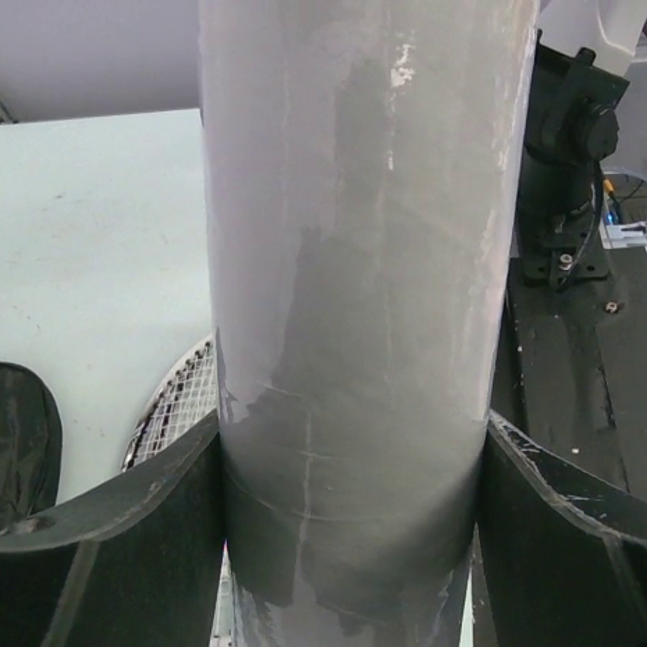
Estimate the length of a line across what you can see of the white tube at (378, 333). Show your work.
Real size ≈ 5.4 cm
Edge pixels: (216, 333), (498, 333)
Size in pixels = 498 - 216 = 282 px
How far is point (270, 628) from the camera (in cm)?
11.7
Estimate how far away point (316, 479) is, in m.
0.10
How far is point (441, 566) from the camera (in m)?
0.11
